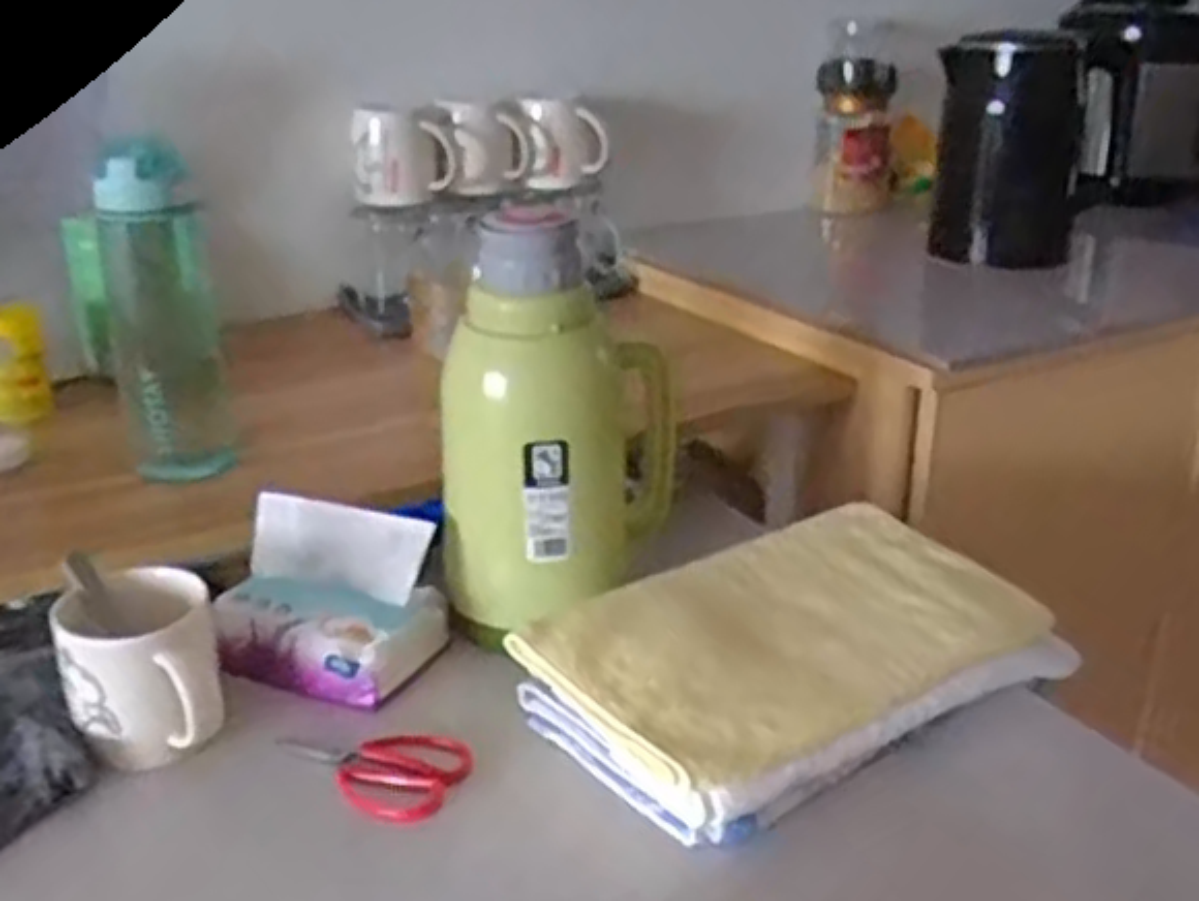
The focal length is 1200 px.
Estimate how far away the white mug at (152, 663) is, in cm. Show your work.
Endpoints: (138, 567), (137, 771)
True span: about 12.1 cm
Apparent span = sqrt((138 - 137)^2 + (771 - 567)^2) = 204 px
Depth = focal length * true span / apparent span = 1200 * 12.1 / 204 = 71.2 cm
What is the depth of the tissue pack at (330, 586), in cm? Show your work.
Endpoints: (212, 607), (447, 607)
True span: about 15.5 cm
Apparent span = 447 - 212 = 235 px
Depth = focal length * true span / apparent span = 1200 * 15.5 / 235 = 79.1 cm
